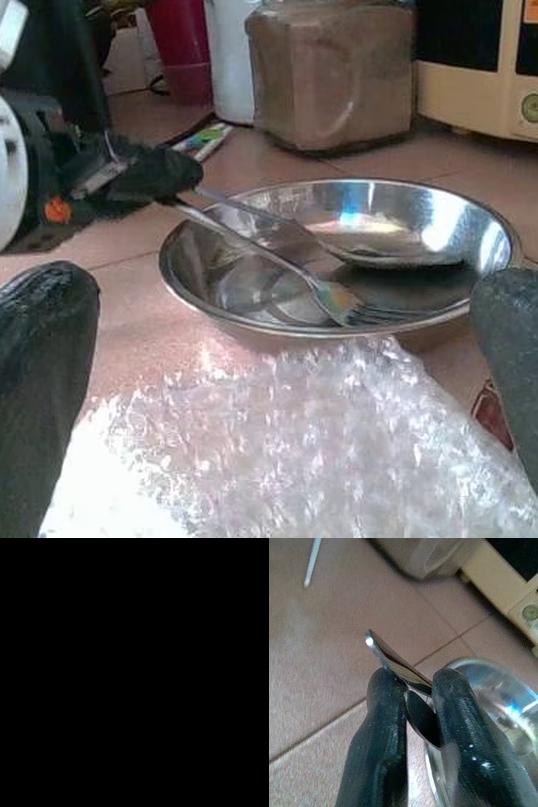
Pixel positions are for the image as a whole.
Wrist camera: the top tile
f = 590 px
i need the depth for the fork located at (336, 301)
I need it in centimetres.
27.1

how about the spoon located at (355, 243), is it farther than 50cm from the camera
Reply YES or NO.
NO

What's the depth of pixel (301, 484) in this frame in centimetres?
14.9

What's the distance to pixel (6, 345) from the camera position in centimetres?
6.8

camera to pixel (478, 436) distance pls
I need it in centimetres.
15.5

